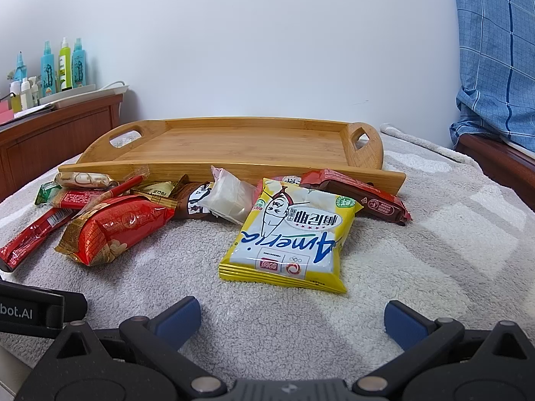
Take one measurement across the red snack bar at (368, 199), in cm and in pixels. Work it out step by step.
True span ≈ 9.5 cm
Edges: (306, 173), (411, 217)
Apparent span = sqrt((411 - 306)^2 + (217 - 173)^2) = 114 px
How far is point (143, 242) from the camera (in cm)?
19.6
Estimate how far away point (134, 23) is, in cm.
58.7
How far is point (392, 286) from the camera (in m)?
0.169
